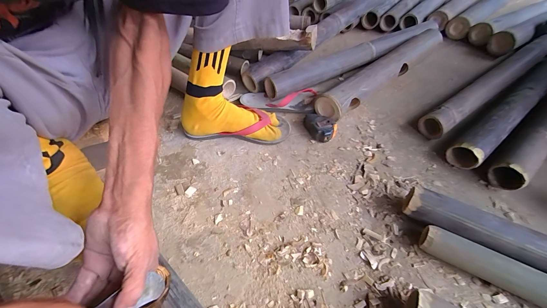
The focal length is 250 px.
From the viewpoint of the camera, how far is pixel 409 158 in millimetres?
526

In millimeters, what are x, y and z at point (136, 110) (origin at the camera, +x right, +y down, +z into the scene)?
(-158, -50, 287)

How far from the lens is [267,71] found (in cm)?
63.6

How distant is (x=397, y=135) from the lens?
573mm

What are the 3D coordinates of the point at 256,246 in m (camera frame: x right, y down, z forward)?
(-0.028, 0.152, 0.408)

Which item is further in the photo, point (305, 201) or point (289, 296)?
point (305, 201)

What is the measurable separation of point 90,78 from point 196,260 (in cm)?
31.0

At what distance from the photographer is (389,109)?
0.654m

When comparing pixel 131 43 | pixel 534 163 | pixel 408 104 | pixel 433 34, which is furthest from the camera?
pixel 433 34

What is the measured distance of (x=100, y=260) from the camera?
26.4 cm

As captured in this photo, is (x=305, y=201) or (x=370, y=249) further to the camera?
(x=305, y=201)

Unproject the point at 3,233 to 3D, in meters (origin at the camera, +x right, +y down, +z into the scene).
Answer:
(-0.175, 0.052, 0.162)

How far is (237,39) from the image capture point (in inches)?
17.54

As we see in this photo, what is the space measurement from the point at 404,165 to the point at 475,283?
0.740 feet

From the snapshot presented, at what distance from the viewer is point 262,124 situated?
544 millimetres

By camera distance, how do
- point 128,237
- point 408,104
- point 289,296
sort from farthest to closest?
point 408,104, point 289,296, point 128,237

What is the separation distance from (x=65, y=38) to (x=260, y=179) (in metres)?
0.355

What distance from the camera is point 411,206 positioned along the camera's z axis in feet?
1.323

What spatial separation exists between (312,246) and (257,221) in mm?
102

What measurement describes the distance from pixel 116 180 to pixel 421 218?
1.417 feet

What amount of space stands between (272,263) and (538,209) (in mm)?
457

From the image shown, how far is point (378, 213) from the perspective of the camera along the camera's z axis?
1.469 feet

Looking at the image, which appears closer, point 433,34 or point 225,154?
point 225,154
